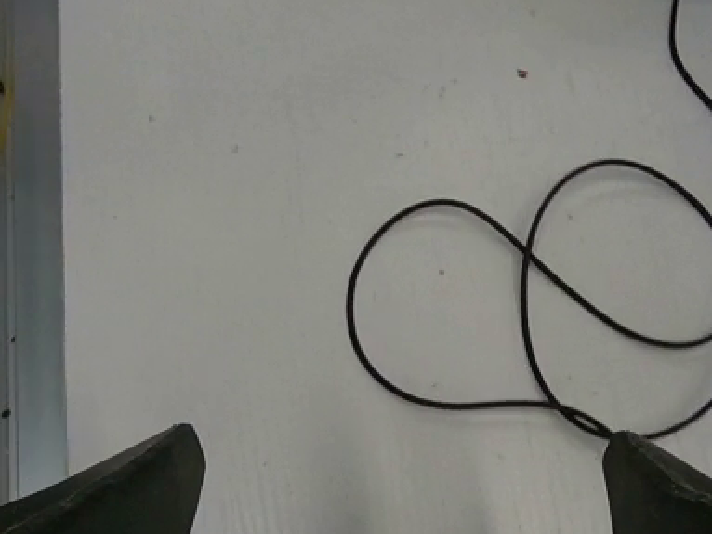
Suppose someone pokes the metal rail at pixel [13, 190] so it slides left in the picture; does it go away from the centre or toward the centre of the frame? away from the centre
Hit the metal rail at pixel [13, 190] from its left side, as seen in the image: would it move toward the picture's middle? yes
